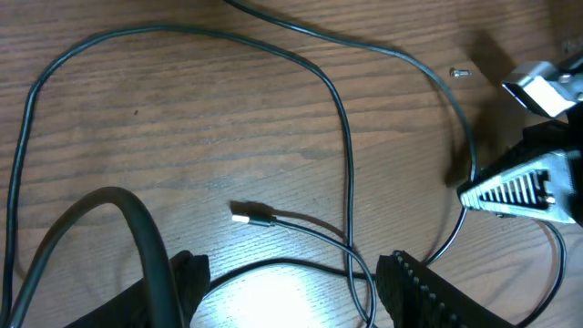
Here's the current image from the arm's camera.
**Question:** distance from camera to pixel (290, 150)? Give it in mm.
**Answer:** 244mm

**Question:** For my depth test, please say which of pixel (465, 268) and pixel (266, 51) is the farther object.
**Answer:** pixel (465, 268)

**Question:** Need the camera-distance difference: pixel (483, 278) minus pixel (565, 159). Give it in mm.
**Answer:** 100mm

